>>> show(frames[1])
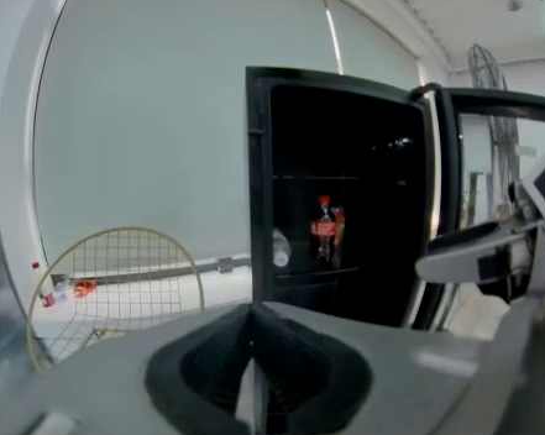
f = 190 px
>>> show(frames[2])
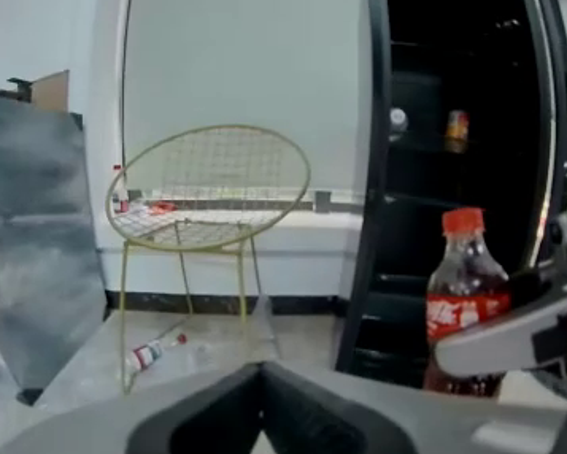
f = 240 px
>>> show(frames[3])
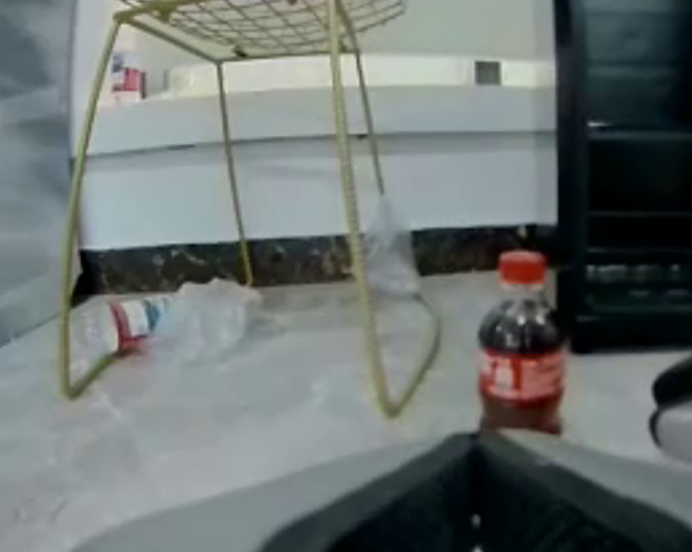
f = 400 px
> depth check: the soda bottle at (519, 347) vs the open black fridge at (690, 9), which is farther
The open black fridge.
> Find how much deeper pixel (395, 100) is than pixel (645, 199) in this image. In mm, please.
274 millimeters.
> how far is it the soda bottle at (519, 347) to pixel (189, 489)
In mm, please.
261 millimeters.
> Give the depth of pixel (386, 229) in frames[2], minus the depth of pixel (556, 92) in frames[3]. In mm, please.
358 millimeters.
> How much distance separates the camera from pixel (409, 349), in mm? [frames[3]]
492 millimeters.
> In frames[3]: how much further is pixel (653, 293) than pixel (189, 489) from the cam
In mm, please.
111 millimeters.
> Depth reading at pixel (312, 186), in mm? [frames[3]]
799 millimeters.
